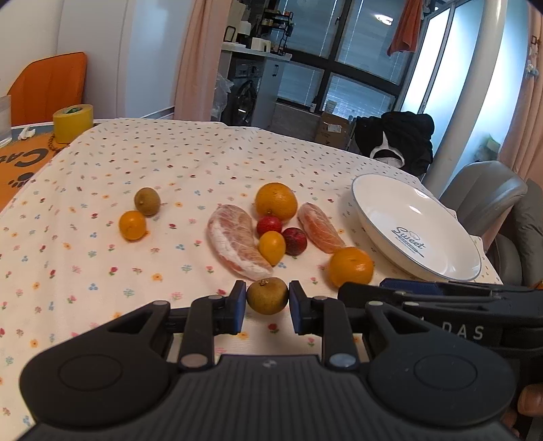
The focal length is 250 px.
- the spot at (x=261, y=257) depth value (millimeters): 210
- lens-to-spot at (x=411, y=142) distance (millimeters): 1046
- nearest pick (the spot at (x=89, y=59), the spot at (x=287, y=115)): spot at (x=89, y=59)
